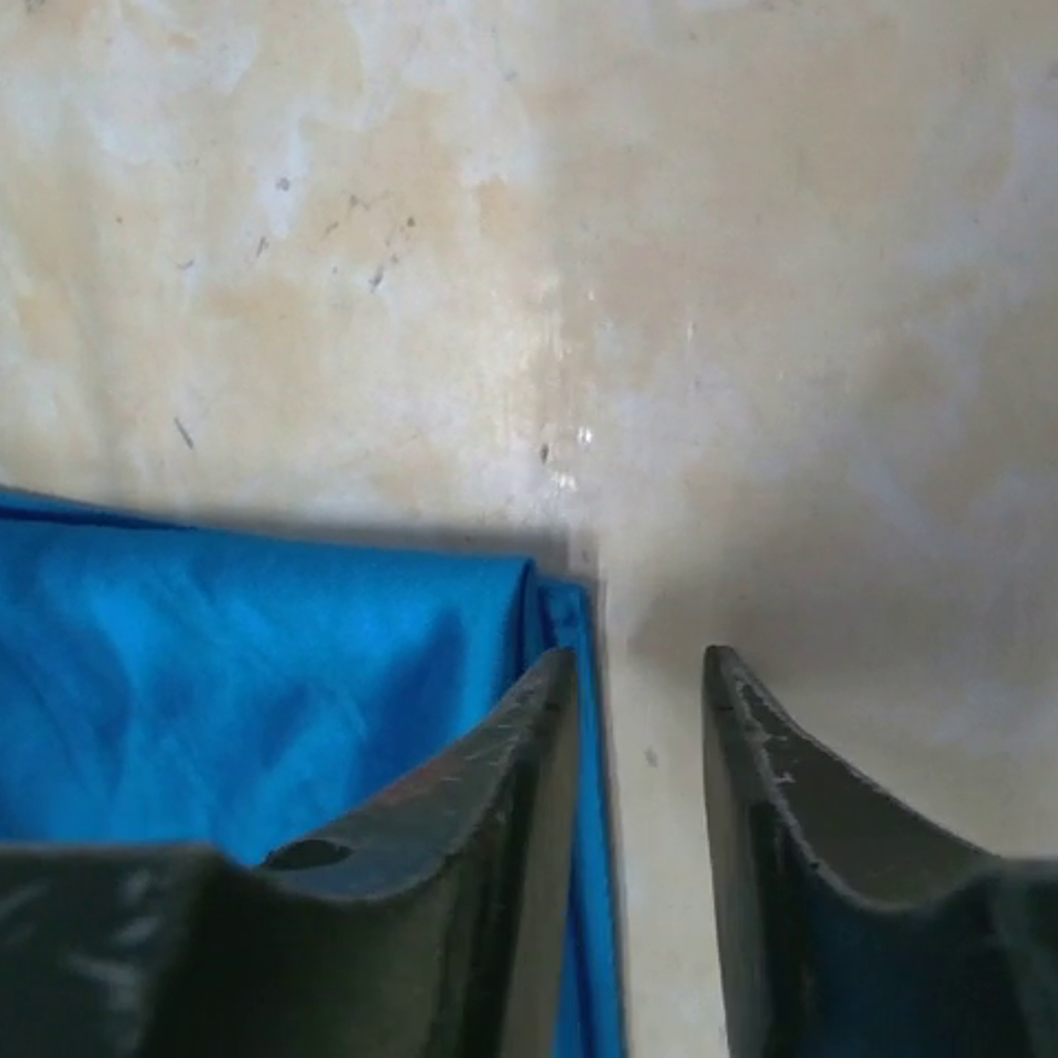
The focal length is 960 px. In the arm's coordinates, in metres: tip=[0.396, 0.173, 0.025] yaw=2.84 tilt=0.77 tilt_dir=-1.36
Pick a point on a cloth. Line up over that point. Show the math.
Cloth: at (84, 673)
Going straight down, the gripper lands at: (661, 652)
Offset right in the image ≈ -0.143 m
Offset up in the image ≈ -0.027 m
Image right, in the arm's axes = (cos(yaw), sin(yaw)) = (cos(2.84), sin(2.84)) = (-0.955, 0.297)
Image up, in the arm's axes = (-sin(yaw), cos(yaw)) = (-0.297, -0.955)
Move = offset right × image right + offset up × image up = -0.143 × (-0.955, 0.297) + (-0.027) × (-0.297, -0.955) = (0.145, -0.017) m
New position = tip + move = (0.396, 0.173) + (0.145, -0.017) = (0.541, 0.156) m
Distance to move = √(0.145² + (-0.017)²) = 0.146 m
Lined up to begin with (within 0.02 m)? 0.146 ≥ 0.02, so no
